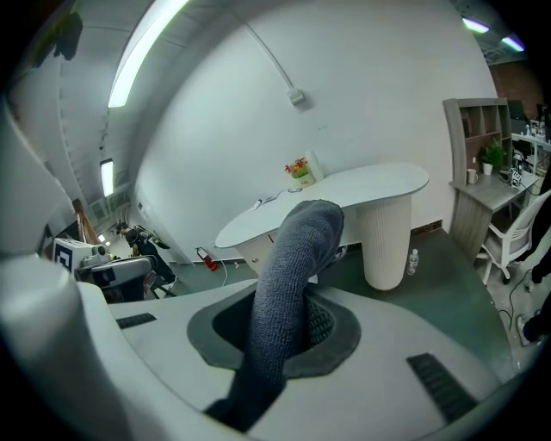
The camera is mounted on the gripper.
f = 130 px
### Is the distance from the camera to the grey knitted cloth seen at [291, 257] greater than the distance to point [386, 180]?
no

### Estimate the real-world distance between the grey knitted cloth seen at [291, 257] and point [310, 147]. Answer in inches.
approx. 36.3 in

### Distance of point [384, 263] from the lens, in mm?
approx. 597 mm

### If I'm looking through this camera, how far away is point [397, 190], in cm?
approx. 34.9 cm

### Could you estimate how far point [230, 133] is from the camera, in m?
approx. 0.922 m

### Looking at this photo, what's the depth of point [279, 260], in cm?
approx. 8.1 cm

